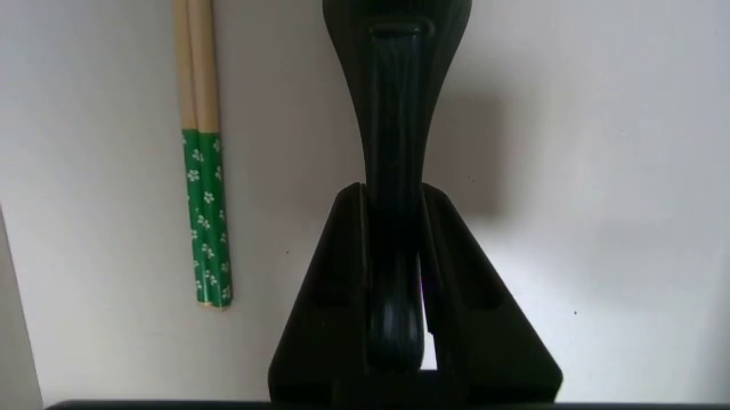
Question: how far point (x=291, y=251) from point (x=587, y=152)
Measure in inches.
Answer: 5.4 in

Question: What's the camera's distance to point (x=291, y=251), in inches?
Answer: 6.8 in

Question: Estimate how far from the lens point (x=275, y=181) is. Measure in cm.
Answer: 16.5 cm

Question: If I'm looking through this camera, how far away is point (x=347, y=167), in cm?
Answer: 16.1 cm

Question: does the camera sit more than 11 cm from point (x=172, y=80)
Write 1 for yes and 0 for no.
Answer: 1

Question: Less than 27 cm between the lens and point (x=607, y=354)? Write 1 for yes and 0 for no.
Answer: 1

